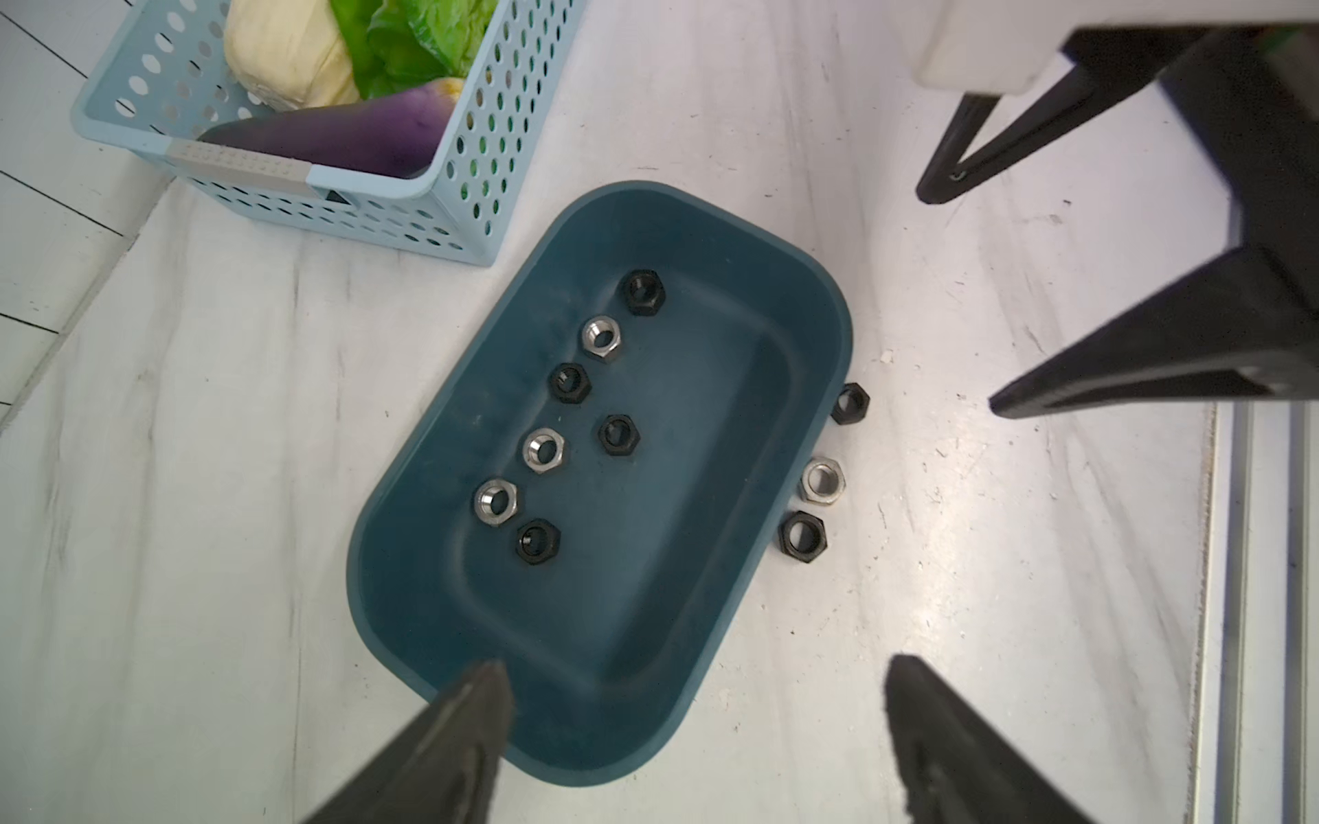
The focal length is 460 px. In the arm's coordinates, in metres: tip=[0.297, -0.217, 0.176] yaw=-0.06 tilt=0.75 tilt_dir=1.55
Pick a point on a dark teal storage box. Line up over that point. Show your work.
Dark teal storage box: at (644, 612)
Spot straight below the gripper: (686, 599)
Error right in the picture: about -0.023 m
Error up in the picture: about -0.006 m
Picture right, in the arm's axes = (cos(yaw), sin(yaw)) = (cos(-0.06), sin(-0.06)) = (0.998, -0.060)
Picture up, in the arm's axes = (-sin(yaw), cos(yaw)) = (0.060, 0.998)
Move = error right * picture right + error up * picture up = -0.023 * (0.998, -0.060) + (-0.006) * (0.060, 0.998) = (-0.023, -0.005) m
New position = tip + move = (0.297, -0.217) + (-0.023, -0.005) = (0.274, -0.222) m
Distance to move = sqrt((-0.023)^2 + (-0.005)^2) = 0.024 m
Lined up already (within 0.02 m)? 0.024 >= 0.02, so no
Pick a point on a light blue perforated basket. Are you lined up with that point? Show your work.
Light blue perforated basket: at (286, 183)
Spot straight below the gripper: (686, 599)
Error right in the picture: about -0.197 m
Error up in the picture: about 0.187 m
Picture right, in the arm's axes = (cos(yaw), sin(yaw)) = (cos(-0.06), sin(-0.06)) = (0.998, -0.060)
Picture up, in the arm's axes = (-sin(yaw), cos(yaw)) = (0.060, 0.998)
Move = error right * picture right + error up * picture up = -0.197 * (0.998, -0.060) + 0.187 * (0.060, 0.998) = (-0.185, 0.198) m
New position = tip + move = (0.297, -0.217) + (-0.185, 0.198) = (0.112, -0.019) m
Distance to move = sqrt((-0.185)^2 + 0.198^2) = 0.271 m
Lined up (within 0.02 m)? 0.271 >= 0.02, so no
